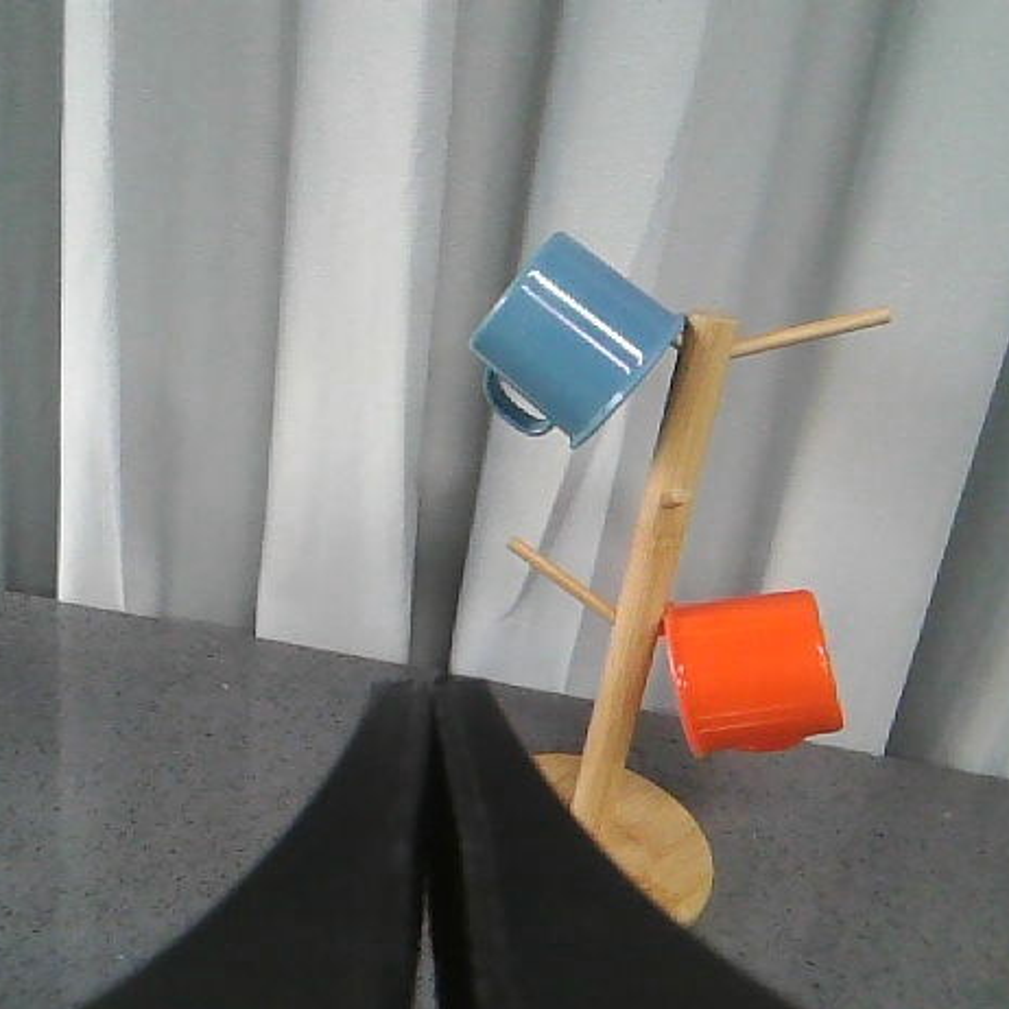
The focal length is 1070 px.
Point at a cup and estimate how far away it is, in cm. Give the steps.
Position in the image: (573, 337)
Edge pixels: (500, 298), (628, 393)
Span in pixels = √((628 - 500)² + (393 - 298)²) = 159 px
Real span ≈ 6.6 cm
Distance = focal length · real span / span in pixels = 1070 · 6.6 / 159 = 44.4 cm
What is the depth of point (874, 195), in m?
0.560
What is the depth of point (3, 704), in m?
0.620
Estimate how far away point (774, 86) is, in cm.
55.4
